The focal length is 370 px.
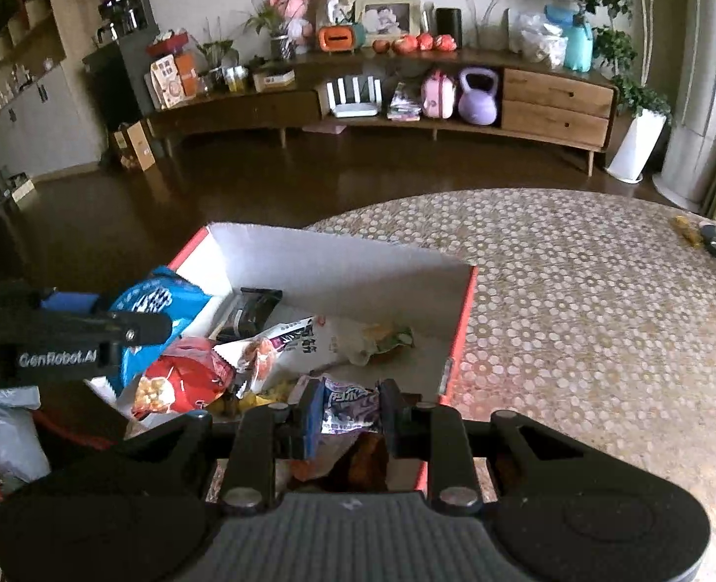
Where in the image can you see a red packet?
(182,381)

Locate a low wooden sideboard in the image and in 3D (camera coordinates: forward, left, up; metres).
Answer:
(380, 104), at (1.631, -0.110, 0.905)

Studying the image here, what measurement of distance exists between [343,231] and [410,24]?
60.84 inches

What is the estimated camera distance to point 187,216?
1530 mm

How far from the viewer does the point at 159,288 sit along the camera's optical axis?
18.4cm

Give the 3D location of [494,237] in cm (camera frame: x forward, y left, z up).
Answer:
(46.5, -18.1, 7.2)

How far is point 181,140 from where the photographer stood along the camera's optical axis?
2.129 m

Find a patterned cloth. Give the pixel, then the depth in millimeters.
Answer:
[576,292], 386 millimeters

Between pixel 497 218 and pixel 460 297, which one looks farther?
pixel 497 218

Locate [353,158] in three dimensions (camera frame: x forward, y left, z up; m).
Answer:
(1.663, 0.022, 0.622)

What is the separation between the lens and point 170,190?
173.4cm

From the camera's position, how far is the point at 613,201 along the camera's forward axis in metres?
0.502

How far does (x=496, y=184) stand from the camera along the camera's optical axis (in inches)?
55.81

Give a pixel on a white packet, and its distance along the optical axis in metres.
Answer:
(295, 345), 0.344 metres

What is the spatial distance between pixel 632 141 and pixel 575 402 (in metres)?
1.575

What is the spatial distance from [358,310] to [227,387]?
0.152 meters

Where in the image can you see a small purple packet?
[349,407]

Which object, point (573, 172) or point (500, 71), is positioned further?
point (573, 172)

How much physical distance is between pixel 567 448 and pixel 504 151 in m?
1.800

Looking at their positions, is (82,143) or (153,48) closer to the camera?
(153,48)

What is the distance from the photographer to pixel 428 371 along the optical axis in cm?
34.0

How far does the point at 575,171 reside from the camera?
1.439 m
